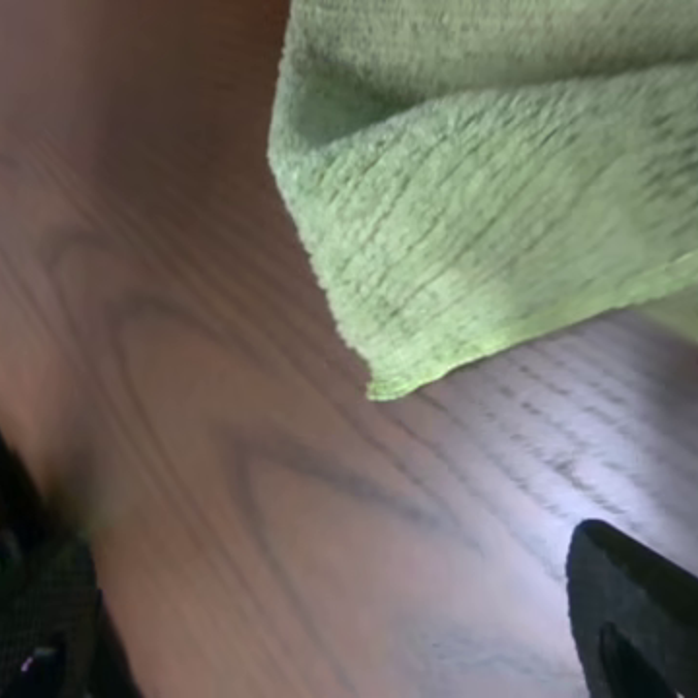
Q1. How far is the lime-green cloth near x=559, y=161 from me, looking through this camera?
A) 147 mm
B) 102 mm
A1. B) 102 mm

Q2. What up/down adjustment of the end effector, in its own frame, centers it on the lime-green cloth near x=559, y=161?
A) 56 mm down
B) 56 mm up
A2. B) 56 mm up

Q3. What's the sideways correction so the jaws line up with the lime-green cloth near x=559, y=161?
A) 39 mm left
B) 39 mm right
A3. B) 39 mm right

